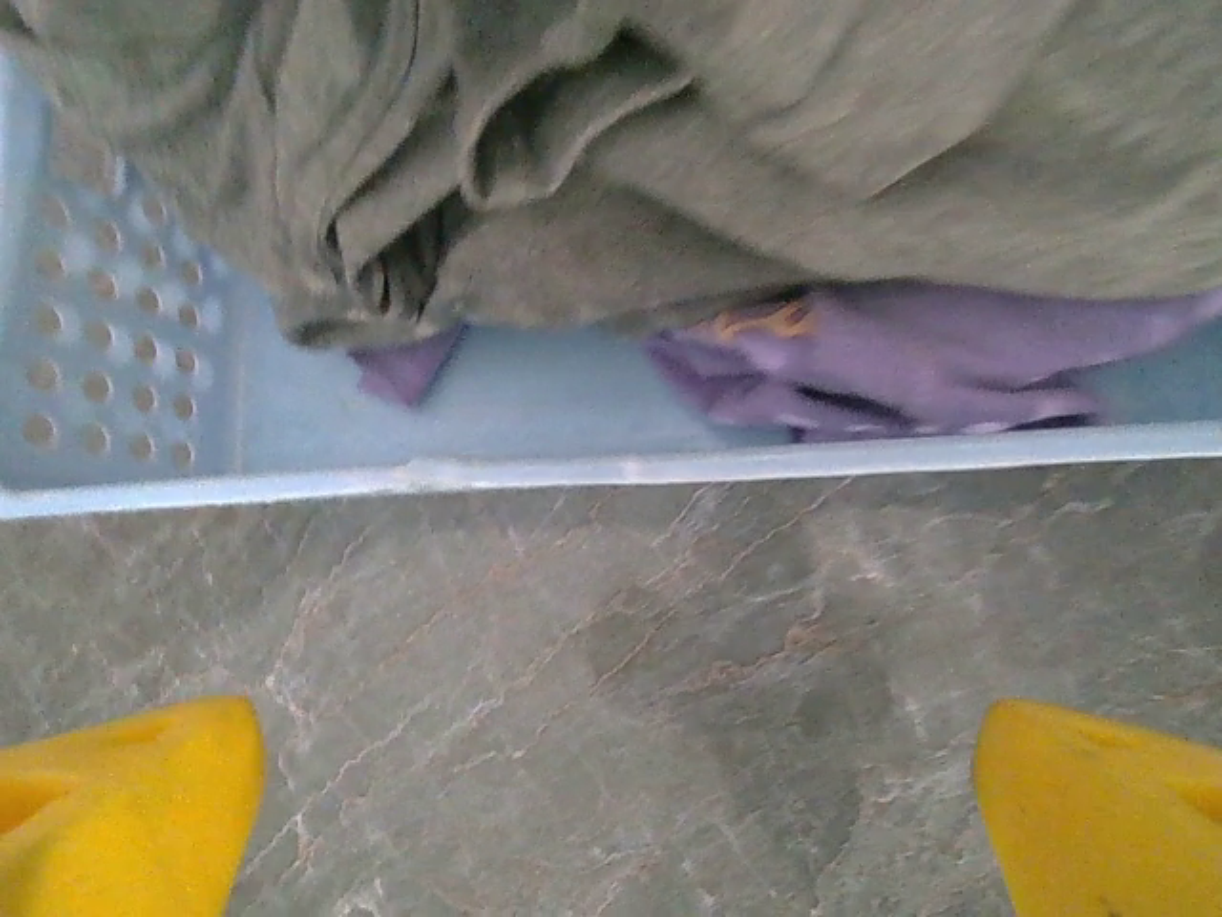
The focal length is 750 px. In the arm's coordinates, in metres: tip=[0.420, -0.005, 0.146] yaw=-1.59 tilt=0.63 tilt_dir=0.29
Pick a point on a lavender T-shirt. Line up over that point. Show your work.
Lavender T-shirt: pixel (936, 363)
Where the gripper would land: (716, 636)
Gap right in the picture ≈ 0.050 m
Gap up in the picture ≈ 0.059 m
Picture right, in the arm's axes = (cos(yaw), sin(yaw)) = (cos(-1.59), sin(-1.59)) = (-0.019, -1.000)
Picture up, in the arm's axes = (-sin(yaw), cos(yaw)) = (1.000, -0.019)
Move = gap right × picture right + gap up × picture up = 0.050 × (-0.019, -1.000) + 0.059 × (1.000, -0.019) = (0.058, -0.051) m
Target = tip + move = (0.420, -0.005) + (0.058, -0.051) = (0.478, -0.056) m
Distance to move = √(0.058² + (-0.051)²) = 0.077 m
Lined up already (within 0.02 m)? 0.077 ≥ 0.02, so no
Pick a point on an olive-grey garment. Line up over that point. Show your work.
Olive-grey garment: pixel (802, 132)
Where the gripper would land: (716, 636)
Gap right in the picture ≈ 0.025 m
Gap up in the picture ≈ 0.083 m
Picture right, in the arm's axes = (cos(yaw), sin(yaw)) = (cos(-1.59), sin(-1.59)) = (-0.019, -1.000)
Picture up, in the arm's axes = (-sin(yaw), cos(yaw)) = (1.000, -0.019)
Move = gap right × picture right + gap up × picture up = 0.025 × (-0.019, -1.000) + 0.083 × (1.000, -0.019) = (0.083, -0.027) m
Target = tip + move = (0.420, -0.005) + (0.083, -0.027) = (0.503, -0.032) m
Distance to move = √(0.083² + (-0.027)²) = 0.087 m
Lined up already (within 0.02 m)? 0.087 ≥ 0.02, so no
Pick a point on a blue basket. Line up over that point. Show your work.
Blue basket: pixel (117, 381)
Where the gripper would land: (716, 636)
Gap right in the picture ≈ -0.164 m
Gap up in the picture ≈ 0.072 m
Picture right, in the arm's axes = (cos(yaw), sin(yaw)) = (cos(-1.59), sin(-1.59)) = (-0.019, -1.000)
Picture up, in the arm's axes = (-sin(yaw), cos(yaw)) = (1.000, -0.019)
Move = gap right × picture right + gap up × picture up = -0.164 × (-0.019, -1.000) + 0.072 × (1.000, -0.019) = (0.075, 0.163) m
Target = tip + move = (0.420, -0.005) + (0.075, 0.163) = (0.495, 0.158) m
Distance to move = √(0.075² + 0.163²) = 0.179 m
Lined up already (within 0.02 m)? 0.179 ≥ 0.02, so no
